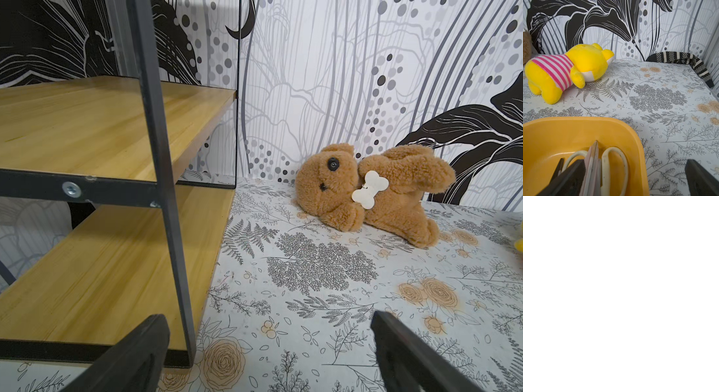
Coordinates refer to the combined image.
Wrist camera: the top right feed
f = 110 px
teleop check: sideways distance from claw to the storage box seen at 527,139?
Left by 13.3 centimeters
If the gripper moves 1.7 centimeters in the direction it points, is it still short of the storage box seen at 527,139, or not?
Yes
